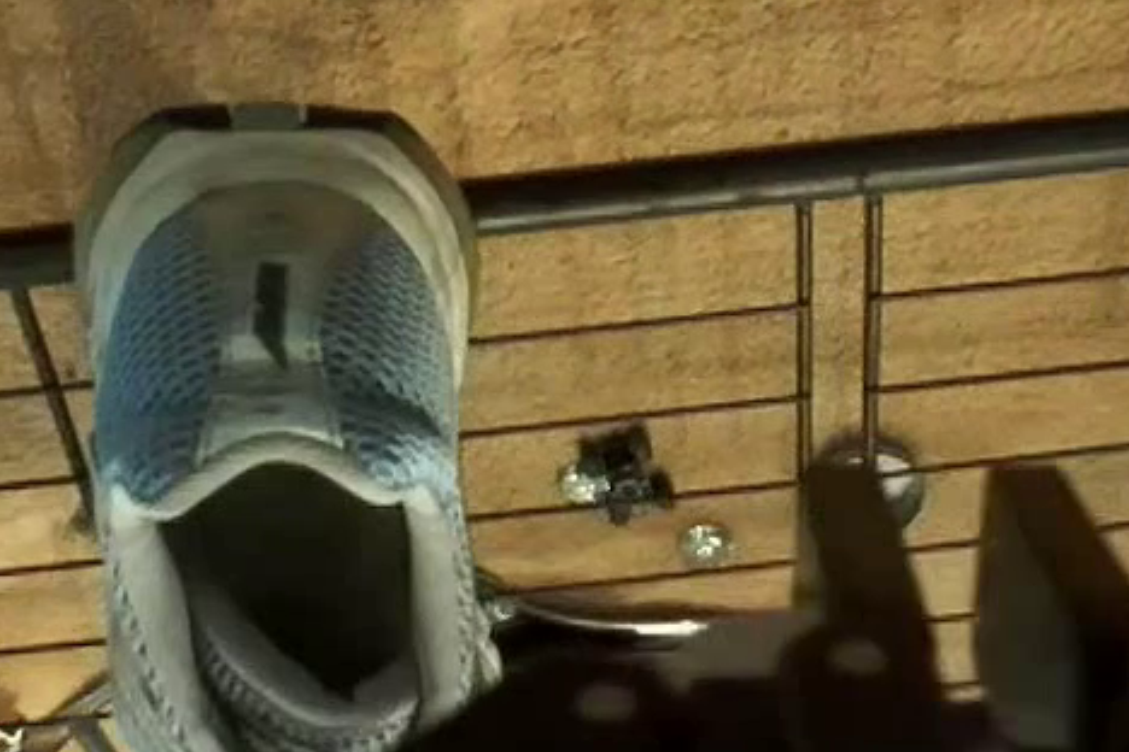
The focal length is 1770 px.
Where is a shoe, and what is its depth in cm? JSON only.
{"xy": [276, 244], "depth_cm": 34.7}
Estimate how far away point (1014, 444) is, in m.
0.654
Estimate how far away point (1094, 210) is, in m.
0.587
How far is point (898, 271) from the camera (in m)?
0.599
